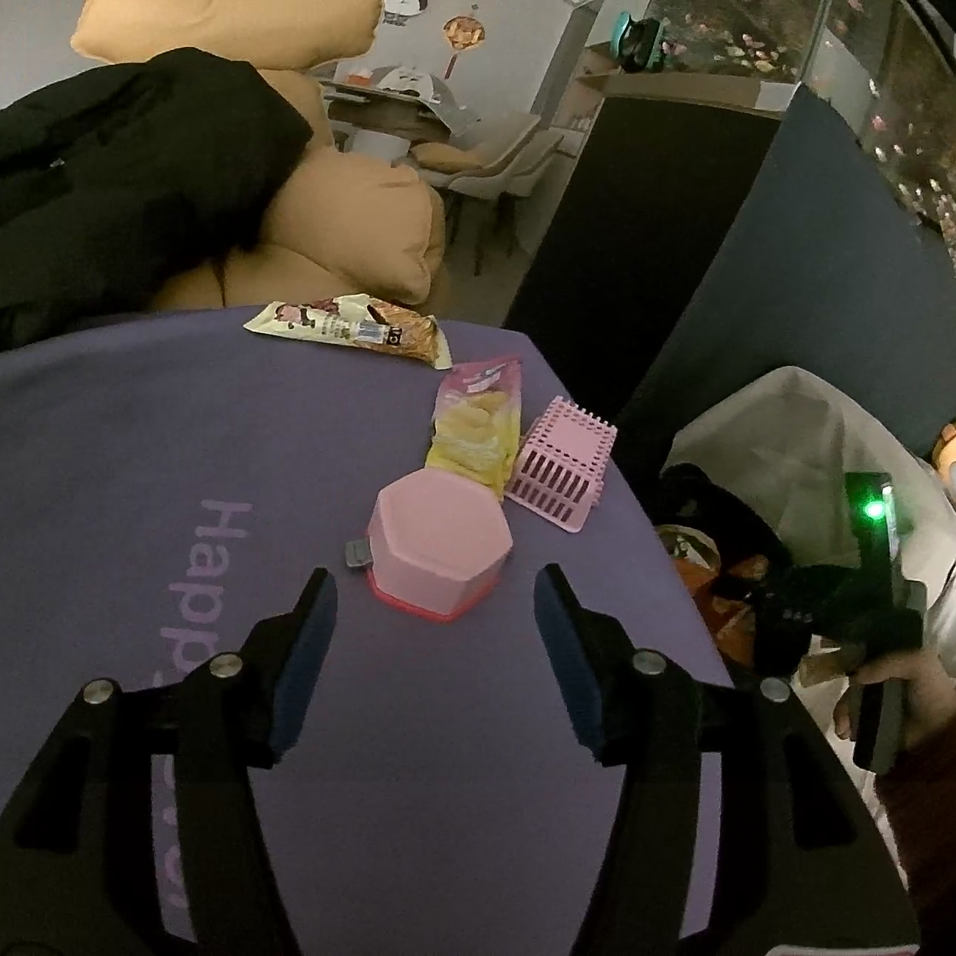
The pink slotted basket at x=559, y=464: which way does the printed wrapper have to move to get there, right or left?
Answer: right
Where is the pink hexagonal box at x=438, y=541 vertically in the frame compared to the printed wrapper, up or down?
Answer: down
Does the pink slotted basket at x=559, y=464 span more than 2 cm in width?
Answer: yes
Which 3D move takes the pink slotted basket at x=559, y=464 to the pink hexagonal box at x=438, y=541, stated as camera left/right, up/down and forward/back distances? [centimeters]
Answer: 6.8 cm to the left, 3.3 cm down and 5.6 cm back
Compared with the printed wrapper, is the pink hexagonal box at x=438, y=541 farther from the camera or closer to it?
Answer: closer
